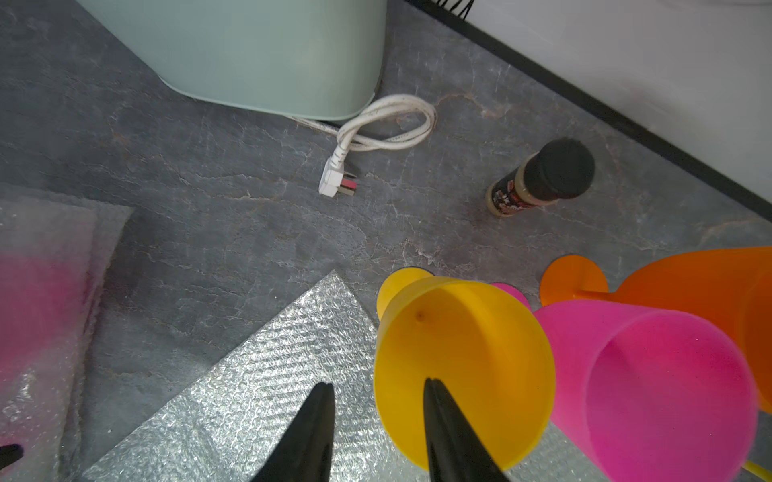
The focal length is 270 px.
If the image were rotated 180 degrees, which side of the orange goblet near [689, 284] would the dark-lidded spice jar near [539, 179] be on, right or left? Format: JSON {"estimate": "right"}
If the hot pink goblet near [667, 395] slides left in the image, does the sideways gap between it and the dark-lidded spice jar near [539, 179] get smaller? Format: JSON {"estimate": "yes"}
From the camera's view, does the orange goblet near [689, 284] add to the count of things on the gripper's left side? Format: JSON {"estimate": "no"}
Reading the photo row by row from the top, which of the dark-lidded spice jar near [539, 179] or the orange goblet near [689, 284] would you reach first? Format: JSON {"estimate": "the dark-lidded spice jar"}
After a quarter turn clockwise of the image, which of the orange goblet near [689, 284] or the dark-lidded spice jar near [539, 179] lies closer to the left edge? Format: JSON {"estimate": "the orange goblet"}
